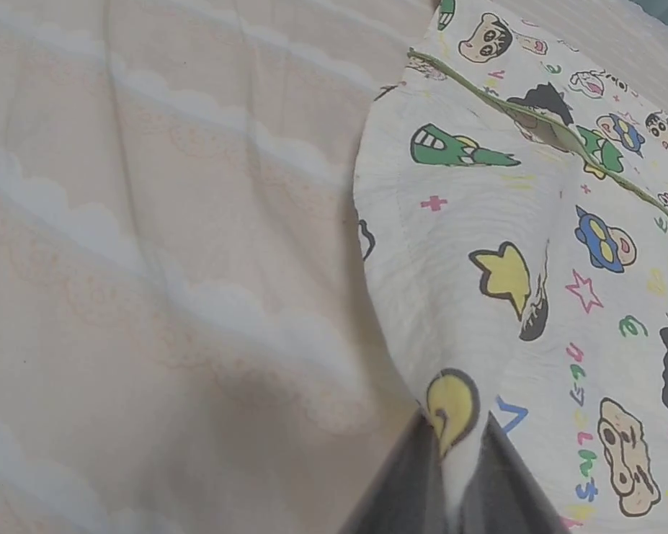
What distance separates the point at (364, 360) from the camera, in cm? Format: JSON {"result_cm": 12.8}
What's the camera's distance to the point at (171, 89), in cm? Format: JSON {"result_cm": 16.9}
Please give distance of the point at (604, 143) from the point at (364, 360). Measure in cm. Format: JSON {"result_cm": 23.8}
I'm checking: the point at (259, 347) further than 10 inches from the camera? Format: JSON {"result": false}
